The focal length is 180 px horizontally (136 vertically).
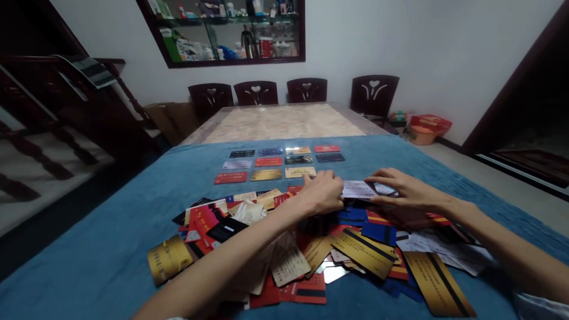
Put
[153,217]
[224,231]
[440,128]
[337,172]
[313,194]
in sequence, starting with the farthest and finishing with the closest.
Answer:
[440,128], [337,172], [153,217], [224,231], [313,194]

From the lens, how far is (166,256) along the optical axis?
0.328 m

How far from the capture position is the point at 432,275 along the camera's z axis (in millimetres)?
270

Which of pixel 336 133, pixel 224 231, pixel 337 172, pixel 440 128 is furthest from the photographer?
pixel 440 128

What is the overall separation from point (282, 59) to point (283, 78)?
257 millimetres

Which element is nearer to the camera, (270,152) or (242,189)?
(242,189)

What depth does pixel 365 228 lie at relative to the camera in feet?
1.093

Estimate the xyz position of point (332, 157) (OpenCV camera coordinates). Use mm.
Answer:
(160, -13, 604)

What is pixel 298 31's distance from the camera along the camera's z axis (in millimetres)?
1527

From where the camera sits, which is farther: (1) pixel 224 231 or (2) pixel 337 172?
(2) pixel 337 172

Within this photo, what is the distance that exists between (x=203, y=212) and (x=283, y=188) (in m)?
0.192

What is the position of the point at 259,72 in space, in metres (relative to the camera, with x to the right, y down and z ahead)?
(-0.246, -1.146, 1.738)

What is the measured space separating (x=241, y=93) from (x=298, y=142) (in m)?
1.418

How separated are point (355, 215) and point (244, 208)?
0.228 metres

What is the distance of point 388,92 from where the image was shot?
1.642 m

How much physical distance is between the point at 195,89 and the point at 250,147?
64.86 inches

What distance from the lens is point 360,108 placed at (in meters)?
1.825

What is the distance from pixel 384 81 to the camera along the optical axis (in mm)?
1628

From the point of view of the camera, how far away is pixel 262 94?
5.828ft

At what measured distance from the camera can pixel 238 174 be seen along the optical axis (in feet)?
1.762

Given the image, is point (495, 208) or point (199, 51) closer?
point (495, 208)

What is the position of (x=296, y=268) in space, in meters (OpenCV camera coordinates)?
(0.019, 0.212, 0.283)

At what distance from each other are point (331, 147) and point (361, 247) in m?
0.444
